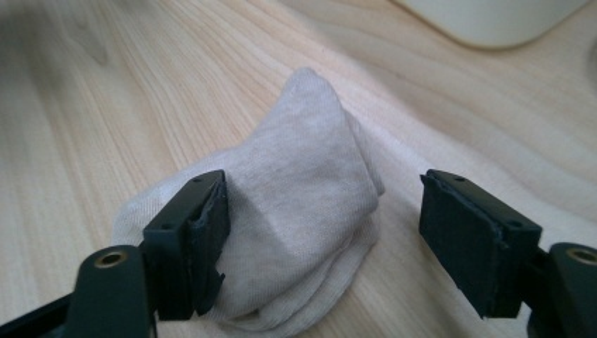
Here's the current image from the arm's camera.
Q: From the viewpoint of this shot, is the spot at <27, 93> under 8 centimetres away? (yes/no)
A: no
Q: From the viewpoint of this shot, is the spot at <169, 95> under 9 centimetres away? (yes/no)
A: no
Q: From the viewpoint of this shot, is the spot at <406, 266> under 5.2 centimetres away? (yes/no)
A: no
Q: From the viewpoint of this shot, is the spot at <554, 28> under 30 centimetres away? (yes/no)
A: yes
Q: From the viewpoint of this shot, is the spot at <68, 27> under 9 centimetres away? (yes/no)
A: no
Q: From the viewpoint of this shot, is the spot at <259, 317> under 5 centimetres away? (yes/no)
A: no
